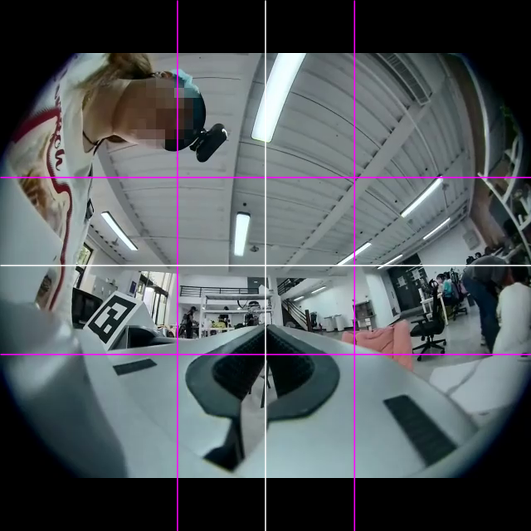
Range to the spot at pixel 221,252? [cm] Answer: ~314 centimeters
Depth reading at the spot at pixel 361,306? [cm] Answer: ~420 centimeters
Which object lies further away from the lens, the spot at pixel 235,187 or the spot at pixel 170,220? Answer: the spot at pixel 170,220
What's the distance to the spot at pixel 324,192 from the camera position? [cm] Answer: ~185 centimeters
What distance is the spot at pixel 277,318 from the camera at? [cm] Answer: ~356 centimeters
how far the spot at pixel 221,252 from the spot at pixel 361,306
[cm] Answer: ~547 centimeters
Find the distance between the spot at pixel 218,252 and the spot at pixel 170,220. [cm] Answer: ~138 centimeters
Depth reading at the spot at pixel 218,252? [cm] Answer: ~313 centimeters
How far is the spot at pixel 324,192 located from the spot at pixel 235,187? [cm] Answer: ~146 centimeters
